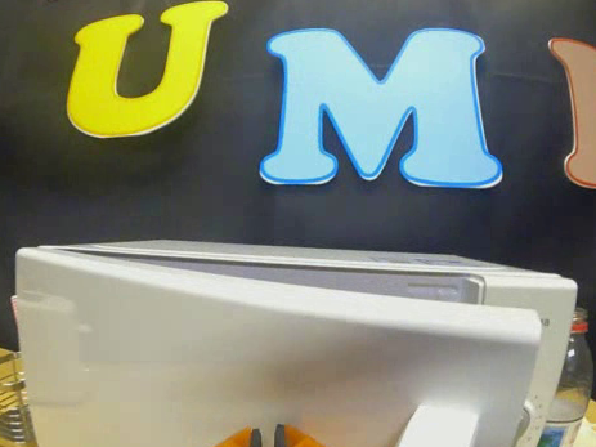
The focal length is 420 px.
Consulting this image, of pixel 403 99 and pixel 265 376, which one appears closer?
pixel 265 376

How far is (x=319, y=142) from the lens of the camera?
1.928ft

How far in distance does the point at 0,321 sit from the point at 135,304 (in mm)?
698

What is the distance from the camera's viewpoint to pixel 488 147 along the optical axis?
55.0 centimetres

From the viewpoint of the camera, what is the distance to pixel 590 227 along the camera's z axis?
1.749 feet

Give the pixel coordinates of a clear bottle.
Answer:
(563, 415)

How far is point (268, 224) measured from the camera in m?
0.59

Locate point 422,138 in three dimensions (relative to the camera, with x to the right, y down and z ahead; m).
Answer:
(0.174, -0.138, 0.563)

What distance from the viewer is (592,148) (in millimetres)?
536

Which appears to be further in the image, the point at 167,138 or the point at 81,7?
the point at 81,7

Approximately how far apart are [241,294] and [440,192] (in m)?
0.46

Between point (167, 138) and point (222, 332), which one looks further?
point (167, 138)

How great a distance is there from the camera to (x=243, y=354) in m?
0.15

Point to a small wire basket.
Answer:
(4, 402)

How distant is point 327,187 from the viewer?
1.907 ft

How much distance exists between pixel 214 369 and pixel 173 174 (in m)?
0.51

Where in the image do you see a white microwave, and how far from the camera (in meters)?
(341, 278), 0.252 meters

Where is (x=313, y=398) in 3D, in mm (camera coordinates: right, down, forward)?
(6, 71, 137)

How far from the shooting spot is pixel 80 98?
25.61 inches

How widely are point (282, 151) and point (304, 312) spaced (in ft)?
1.57
